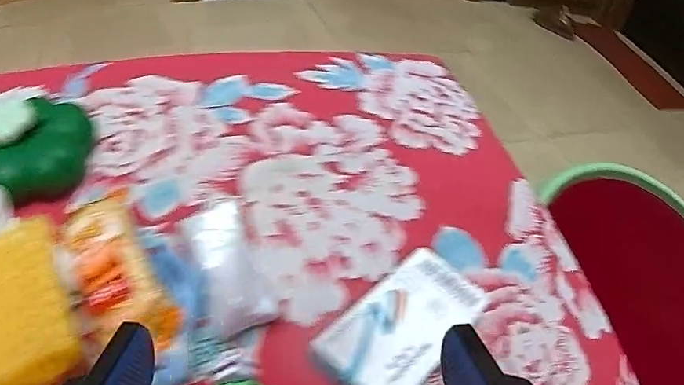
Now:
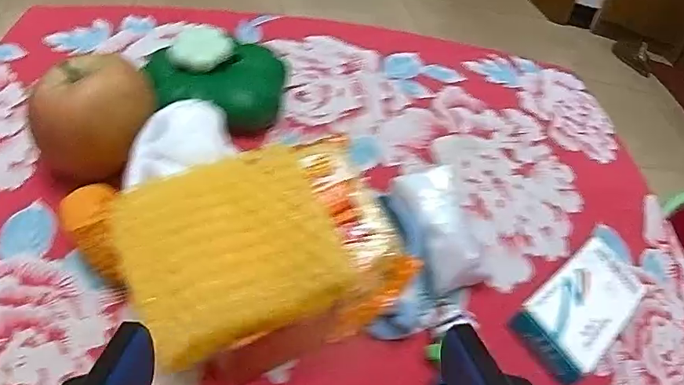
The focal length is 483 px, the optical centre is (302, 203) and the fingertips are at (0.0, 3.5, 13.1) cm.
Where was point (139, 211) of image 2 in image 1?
out of view
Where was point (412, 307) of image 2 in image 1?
[181, 358]
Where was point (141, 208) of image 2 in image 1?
out of view
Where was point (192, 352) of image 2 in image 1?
out of view
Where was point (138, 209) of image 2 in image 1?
out of view
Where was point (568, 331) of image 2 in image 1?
[368, 366]
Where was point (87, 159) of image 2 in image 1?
out of view
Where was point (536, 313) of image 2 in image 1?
[325, 350]
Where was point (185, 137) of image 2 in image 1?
out of view
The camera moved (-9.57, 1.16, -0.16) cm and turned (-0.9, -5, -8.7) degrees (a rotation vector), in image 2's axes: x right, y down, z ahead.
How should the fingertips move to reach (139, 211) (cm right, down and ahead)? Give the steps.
In image 1: out of view, so can't triangulate
Depth by eye ≈ 17.9 cm
Right of the camera ≈ -6.3 cm
Down from the camera ≈ 0.3 cm
From the fingertips = (right, down, depth) − fingertips = (-6.3, 0.3, 17.9) − (0.0, 3.5, 13.1) = (-6.3, -3.2, 4.8) cm
Between the fingers? no
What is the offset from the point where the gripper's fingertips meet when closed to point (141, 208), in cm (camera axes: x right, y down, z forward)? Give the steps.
In image 1: out of view, so can't triangulate
Depth by eye ≈ 18.0 cm
Right of the camera ≈ -6.2 cm
Down from the camera ≈ 0.2 cm
From the fingertips = (right, down, depth) − fingertips = (-6.2, 0.2, 18.0) − (0.0, 3.5, 13.1) = (-6.2, -3.3, 4.9) cm
Between the fingers? no
